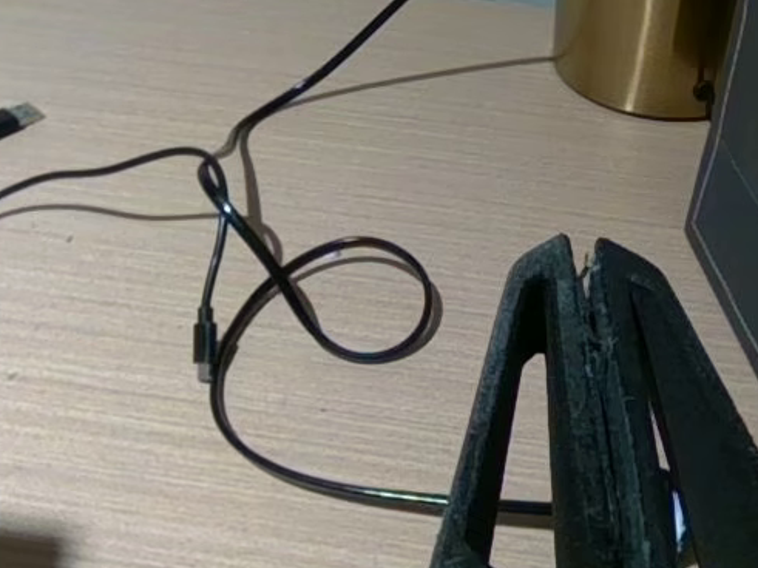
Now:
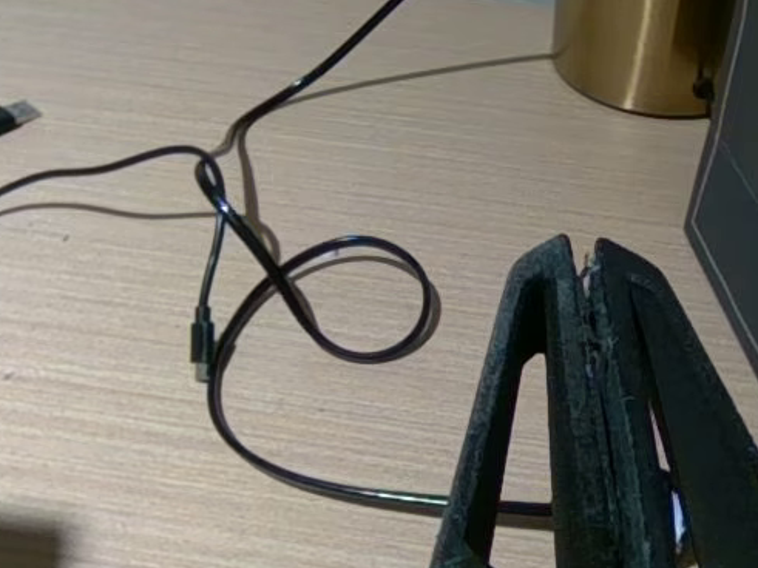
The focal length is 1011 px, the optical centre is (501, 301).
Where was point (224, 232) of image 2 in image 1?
[227, 233]
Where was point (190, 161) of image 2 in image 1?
[193, 162]
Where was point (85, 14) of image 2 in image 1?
[88, 17]
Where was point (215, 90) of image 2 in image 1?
[217, 92]
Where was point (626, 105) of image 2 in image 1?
[626, 107]
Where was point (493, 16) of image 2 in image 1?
[494, 18]
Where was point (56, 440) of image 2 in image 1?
[59, 440]
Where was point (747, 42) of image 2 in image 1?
[747, 44]
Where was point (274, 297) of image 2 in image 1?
[276, 297]
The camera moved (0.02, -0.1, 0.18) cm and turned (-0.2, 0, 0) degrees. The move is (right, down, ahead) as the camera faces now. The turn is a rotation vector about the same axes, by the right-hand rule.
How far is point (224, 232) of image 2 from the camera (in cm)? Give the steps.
In image 1: (227, 233)
Lens distortion: small
With the camera's turn undone = (227, 233) rotated by (0.2, 0, 0) degrees = (227, 229)
Parallax in x = 227 − 224 = 3 px, too small to triangulate
Depth ≈ 43.4 cm
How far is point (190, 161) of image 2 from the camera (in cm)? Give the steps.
In image 1: (193, 162)
Lens distortion: small
With the camera's turn undone = (193, 162) rotated by (0.2, 0, 0) degrees = (193, 158)
Parallax in x = 193 − 190 = 3 px, too small to triangulate
Depth ≈ 47.3 cm
